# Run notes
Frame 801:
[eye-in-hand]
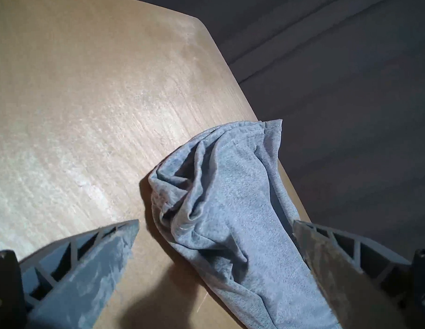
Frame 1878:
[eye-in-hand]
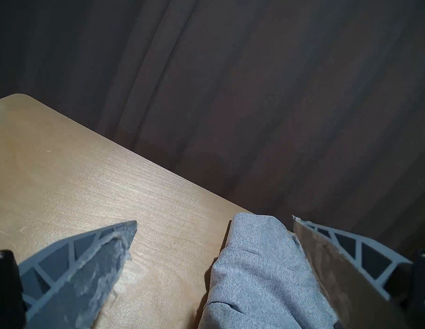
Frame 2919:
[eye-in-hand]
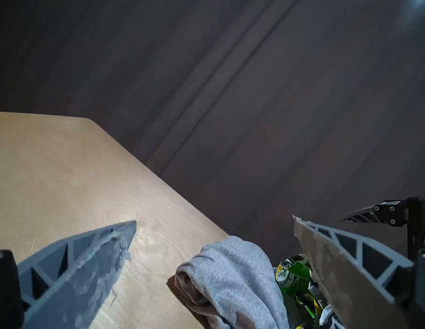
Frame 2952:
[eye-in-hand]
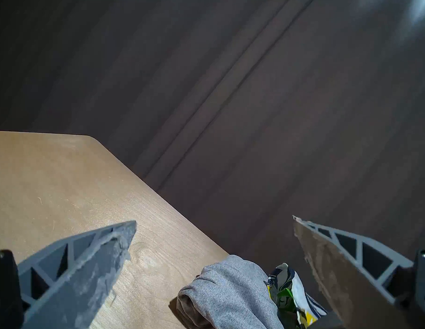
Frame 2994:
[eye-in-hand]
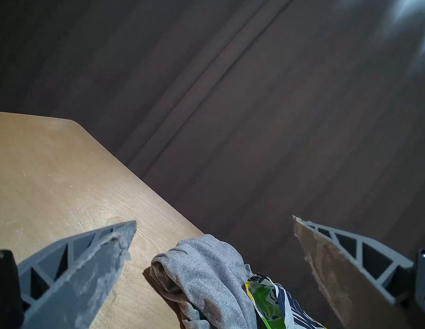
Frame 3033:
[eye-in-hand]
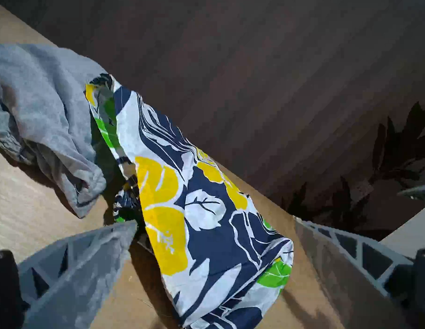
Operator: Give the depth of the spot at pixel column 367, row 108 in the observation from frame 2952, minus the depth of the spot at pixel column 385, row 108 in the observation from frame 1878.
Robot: 14.5 cm
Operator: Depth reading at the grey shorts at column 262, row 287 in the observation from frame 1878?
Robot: 22.5 cm
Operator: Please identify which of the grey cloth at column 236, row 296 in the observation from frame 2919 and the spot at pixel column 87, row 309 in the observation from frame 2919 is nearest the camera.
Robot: The spot at pixel column 87, row 309 in the observation from frame 2919
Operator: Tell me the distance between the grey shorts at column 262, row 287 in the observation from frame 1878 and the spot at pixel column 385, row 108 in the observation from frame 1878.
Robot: 85.1 cm
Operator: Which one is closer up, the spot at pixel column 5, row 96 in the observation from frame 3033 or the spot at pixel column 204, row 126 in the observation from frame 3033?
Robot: The spot at pixel column 5, row 96 in the observation from frame 3033
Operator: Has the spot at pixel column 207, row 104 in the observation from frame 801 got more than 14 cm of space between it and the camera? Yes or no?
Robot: Yes
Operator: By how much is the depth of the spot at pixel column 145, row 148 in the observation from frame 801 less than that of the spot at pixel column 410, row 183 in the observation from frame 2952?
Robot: 71.2 cm
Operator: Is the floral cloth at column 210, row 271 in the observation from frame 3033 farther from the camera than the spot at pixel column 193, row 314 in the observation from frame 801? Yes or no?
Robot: Yes
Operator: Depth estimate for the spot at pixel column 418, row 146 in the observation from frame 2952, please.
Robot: 85.9 cm
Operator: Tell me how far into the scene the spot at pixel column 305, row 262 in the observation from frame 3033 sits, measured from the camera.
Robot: 55.4 cm
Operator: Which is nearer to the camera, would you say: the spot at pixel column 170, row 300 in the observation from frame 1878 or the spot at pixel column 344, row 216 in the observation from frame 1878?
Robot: The spot at pixel column 170, row 300 in the observation from frame 1878
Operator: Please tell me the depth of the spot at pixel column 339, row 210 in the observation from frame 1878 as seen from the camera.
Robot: 98.0 cm
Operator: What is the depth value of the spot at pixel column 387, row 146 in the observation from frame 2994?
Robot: 93.4 cm
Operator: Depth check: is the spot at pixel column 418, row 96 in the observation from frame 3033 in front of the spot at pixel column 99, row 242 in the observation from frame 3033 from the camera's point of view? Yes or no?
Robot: No
